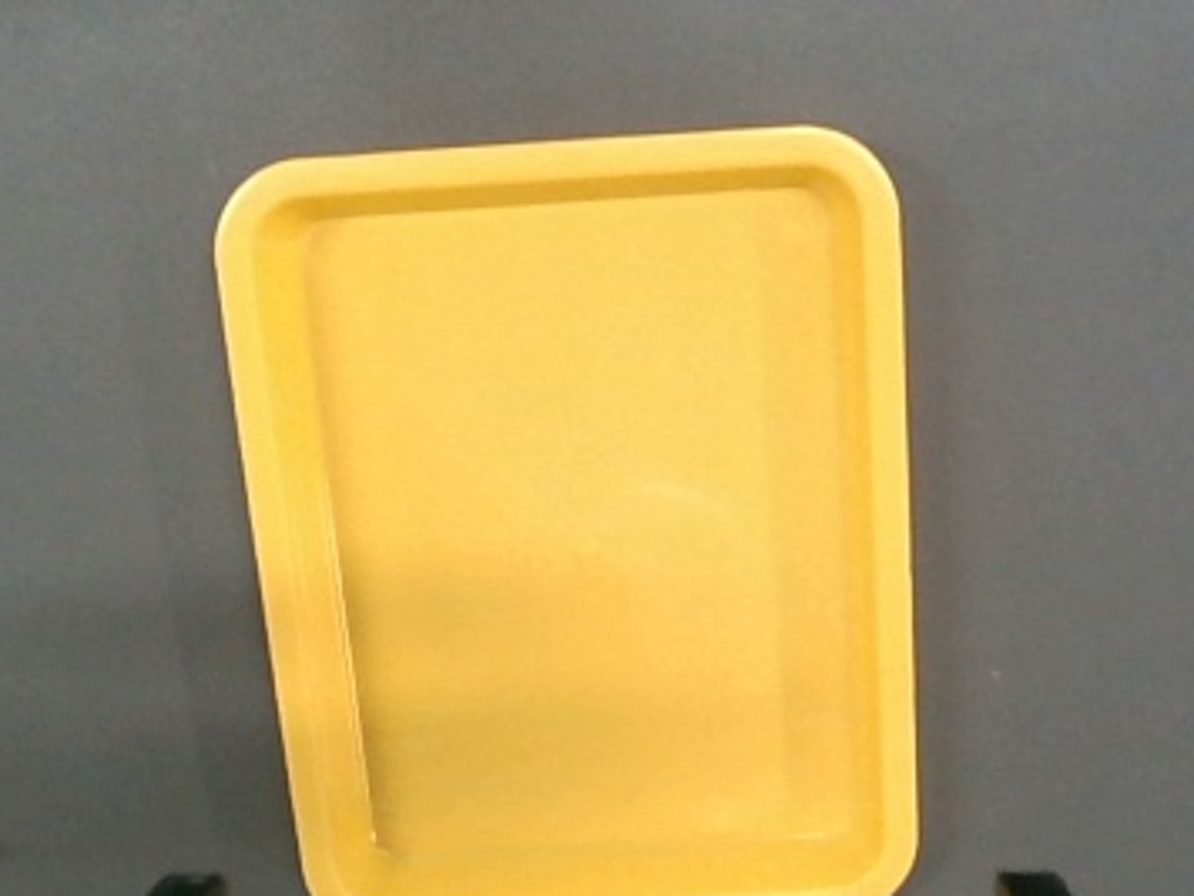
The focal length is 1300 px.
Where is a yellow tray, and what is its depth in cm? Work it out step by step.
Pixel: (571, 390)
Opposite edges: (259, 555), (905, 517)
Span in the image = sqrt((905 - 259)**2 + (555 - 517)**2) = 647 px
Actual span ~ 26.5 cm
Depth = focal length * actual span / span in the image = 1300 * 26.5 / 647 = 53.2 cm
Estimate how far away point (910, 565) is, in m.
0.529
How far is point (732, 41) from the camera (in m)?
0.513
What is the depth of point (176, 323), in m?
0.540
